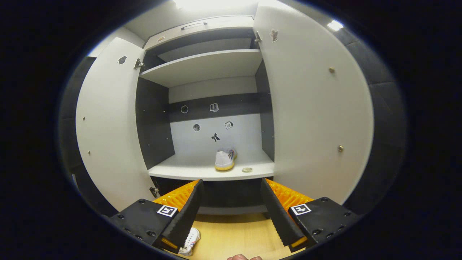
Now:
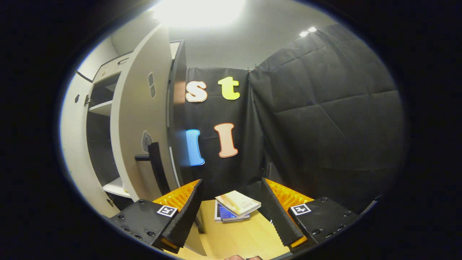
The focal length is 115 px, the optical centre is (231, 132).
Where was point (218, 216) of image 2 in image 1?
hidden
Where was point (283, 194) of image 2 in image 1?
on the gripper
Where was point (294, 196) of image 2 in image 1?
on the gripper
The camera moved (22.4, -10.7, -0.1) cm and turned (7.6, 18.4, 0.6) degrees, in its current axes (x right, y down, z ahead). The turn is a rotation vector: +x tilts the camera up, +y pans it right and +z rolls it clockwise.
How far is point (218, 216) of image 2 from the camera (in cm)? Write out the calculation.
In image 1: hidden, so can't triangulate
Estimated depth ≈ 49.3 cm
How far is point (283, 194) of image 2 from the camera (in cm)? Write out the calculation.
In image 1: it moves with the camera, so can't triangulate
Estimated depth ≈ 9.4 cm
